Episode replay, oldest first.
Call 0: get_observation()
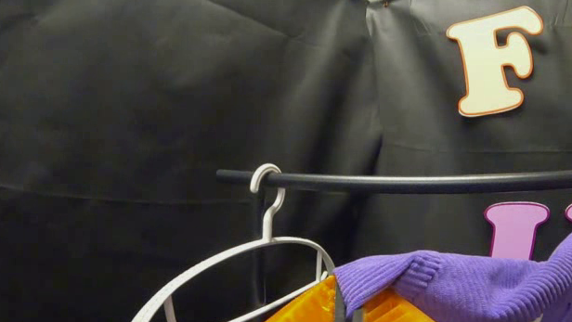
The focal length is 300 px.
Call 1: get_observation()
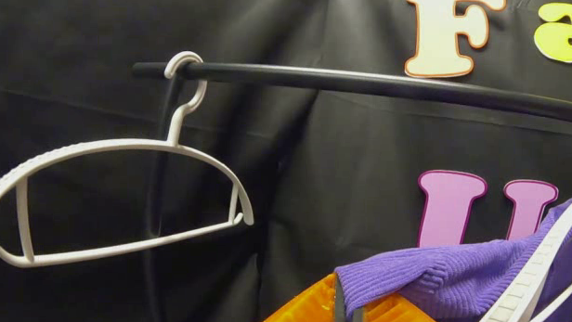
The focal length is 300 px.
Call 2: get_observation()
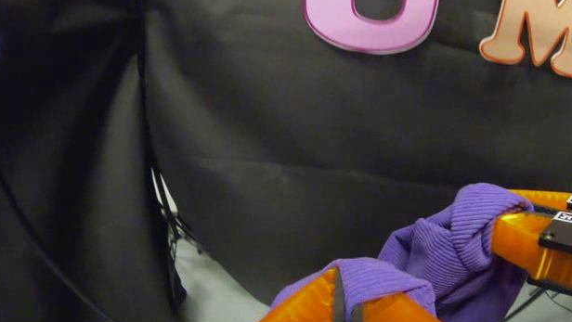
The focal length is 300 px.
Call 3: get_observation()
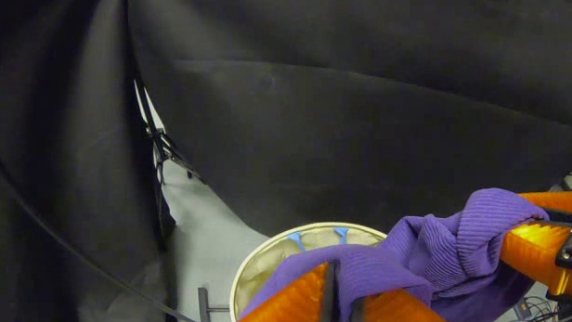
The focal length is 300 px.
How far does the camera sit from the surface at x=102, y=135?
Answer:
About 584 mm
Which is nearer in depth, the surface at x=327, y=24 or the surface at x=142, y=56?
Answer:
The surface at x=327, y=24
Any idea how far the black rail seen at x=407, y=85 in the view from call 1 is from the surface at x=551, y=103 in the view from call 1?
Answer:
About 115 mm
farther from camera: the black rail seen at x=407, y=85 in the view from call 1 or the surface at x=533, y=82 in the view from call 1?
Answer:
The surface at x=533, y=82 in the view from call 1
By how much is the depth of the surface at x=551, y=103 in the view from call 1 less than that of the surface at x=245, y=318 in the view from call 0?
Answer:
124 mm
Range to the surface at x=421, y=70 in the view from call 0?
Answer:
About 702 mm
